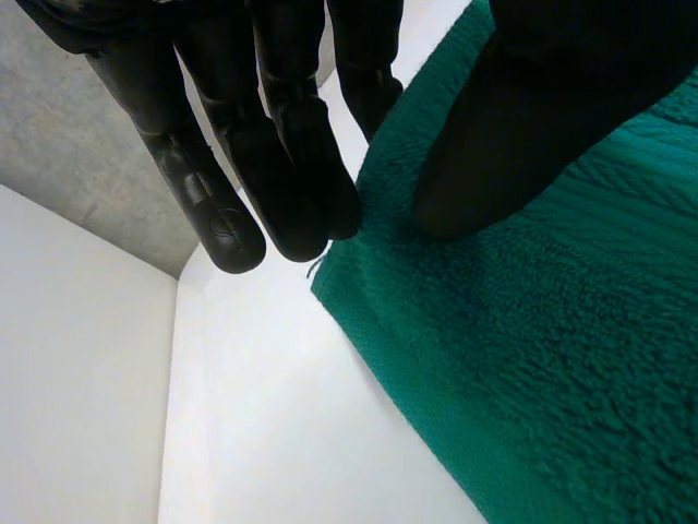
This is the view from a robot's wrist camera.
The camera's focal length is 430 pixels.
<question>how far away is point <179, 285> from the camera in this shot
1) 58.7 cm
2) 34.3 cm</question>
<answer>1</answer>
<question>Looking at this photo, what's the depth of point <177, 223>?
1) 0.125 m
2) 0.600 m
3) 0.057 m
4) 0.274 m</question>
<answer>2</answer>
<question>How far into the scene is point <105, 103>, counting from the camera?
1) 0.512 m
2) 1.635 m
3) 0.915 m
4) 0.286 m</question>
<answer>1</answer>
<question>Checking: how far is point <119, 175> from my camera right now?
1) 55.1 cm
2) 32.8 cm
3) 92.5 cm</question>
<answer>1</answer>
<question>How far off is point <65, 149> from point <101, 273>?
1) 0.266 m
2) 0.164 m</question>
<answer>2</answer>
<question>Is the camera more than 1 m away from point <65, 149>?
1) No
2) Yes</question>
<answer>1</answer>
